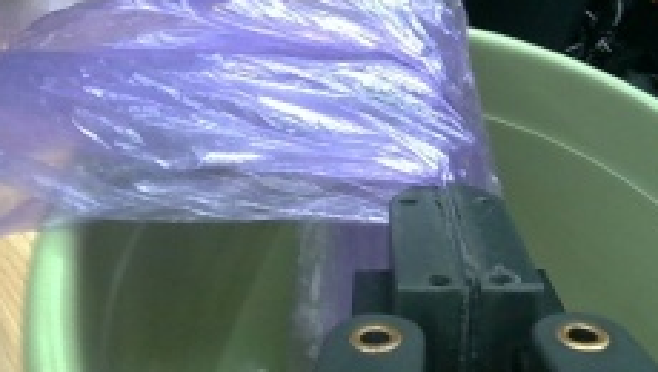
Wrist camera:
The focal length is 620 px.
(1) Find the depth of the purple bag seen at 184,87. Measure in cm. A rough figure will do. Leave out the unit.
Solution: 13
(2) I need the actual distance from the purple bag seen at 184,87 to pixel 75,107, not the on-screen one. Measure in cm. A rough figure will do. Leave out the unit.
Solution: 2
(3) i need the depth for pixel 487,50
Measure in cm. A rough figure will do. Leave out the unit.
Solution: 23
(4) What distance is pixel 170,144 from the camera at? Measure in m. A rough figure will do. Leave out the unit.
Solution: 0.12
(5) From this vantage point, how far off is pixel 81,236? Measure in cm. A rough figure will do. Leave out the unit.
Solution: 12
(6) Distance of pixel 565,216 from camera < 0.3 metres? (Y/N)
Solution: Y
